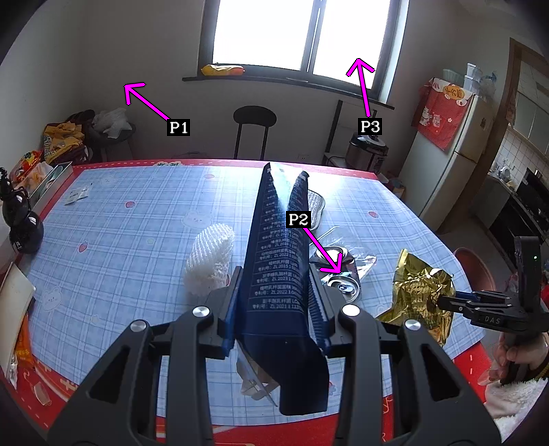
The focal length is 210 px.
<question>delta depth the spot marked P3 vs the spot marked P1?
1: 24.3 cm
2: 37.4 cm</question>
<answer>2</answer>
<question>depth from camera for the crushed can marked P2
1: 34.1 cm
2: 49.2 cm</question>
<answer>1</answer>
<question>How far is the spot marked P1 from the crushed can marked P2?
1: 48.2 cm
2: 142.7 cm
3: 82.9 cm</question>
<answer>2</answer>
